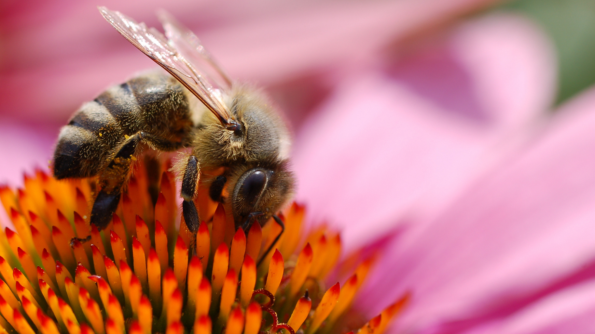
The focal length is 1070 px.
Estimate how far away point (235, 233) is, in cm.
5.5
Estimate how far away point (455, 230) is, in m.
0.068
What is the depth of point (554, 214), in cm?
6.5
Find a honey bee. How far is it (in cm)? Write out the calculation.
Pixel: (176, 128)
Edges: (85, 103), (292, 175)
Size in the image = sqrt((292 - 85)^2 + (175 - 103)^2) = 219 px
Real size: about 1.1 cm
Depth = focal length * real size / size in the image = 1070 * 1.1 / 219 = 5.4 cm
